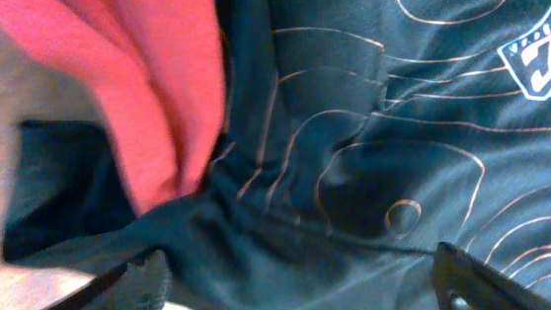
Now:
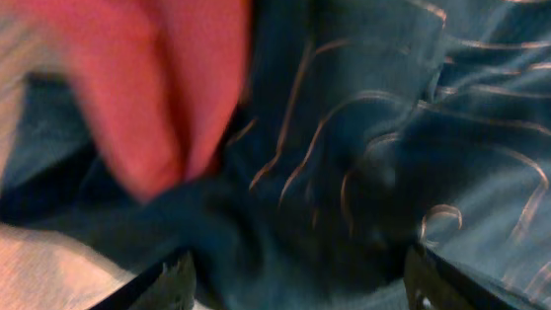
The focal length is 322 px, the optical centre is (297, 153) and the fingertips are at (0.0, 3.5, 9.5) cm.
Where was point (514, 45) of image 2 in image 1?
[444, 59]
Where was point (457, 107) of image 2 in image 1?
[405, 113]
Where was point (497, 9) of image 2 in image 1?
[426, 32]
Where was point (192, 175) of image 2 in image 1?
[184, 192]
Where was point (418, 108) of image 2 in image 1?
[372, 117]
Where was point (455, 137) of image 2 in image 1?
[407, 138]
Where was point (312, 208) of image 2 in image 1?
[293, 210]
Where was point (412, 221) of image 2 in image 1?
[378, 216]
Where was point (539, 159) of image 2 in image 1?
[476, 151]
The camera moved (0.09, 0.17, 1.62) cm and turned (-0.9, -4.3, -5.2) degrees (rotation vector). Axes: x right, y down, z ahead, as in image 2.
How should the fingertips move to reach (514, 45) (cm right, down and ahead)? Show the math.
Same point in image 1: (444, 59)
Lens distortion: small
Corrected for the turn = (444, 59) rotated by (0.9, 4.3, 5.2) degrees = (484, 65)
Disparity in x = 484 − 514 = -30 px
Pixels from centre = 484 − 297 = 187 px
Depth = (focal length × move right − pixels from centre × move ahead) ÷ disparity = (322 × 0.09 − 187 × 1.62) ÷ (-30) = (28.98 − 302.94) ÷ (-30) = -273.96 ÷ (-30) = 9.1 cm
Right of the camera ≈ 6.3 cm
Down from the camera ≈ -3.1 cm
Offset = (right, down, depth) − fingertips = (6.3, -3.1, 9.1) − (0.0, 3.5, 9.5) = (6.3, -6.6, -0.4) cm
Would closing now pinch that exact spot? no
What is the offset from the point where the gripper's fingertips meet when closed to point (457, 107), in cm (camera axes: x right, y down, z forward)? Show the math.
Same point in image 1: (405, 113)
Lens distortion: small
Corrected for the turn = (405, 113) rotated by (0.9, 4.3, 5.2) degrees = (436, 118)
Disparity in x = 436 − 457 = -21 px
Pixels from centre = 436 − 297 = 139 px
Depth = (focal length × move right − pixels from centre × move ahead) ÷ disparity = (322 × 0.09 − 139 × 1.62) ÷ (-21) = (28.98 − 225.18) ÷ (-21) = -196.2 ÷ (-21) = 9.3 cm
Right of the camera = (x − centre x) × depth ÷ focal length = (457 − 297) × 9.3 ÷ 322 = 4.6 cm
Down from the camera = (y − centre y) × depth ÷ focal length = (107 − 153) × 9.3 ÷ 322 = -1.3 cm
Offset = (right, down, depth) − fingertips = (4.6, -1.3, 9.3) − (0.0, 3.5, 9.5) = (4.6, -4.8, -0.2) cm
Would closing now pinch that exact spot? no
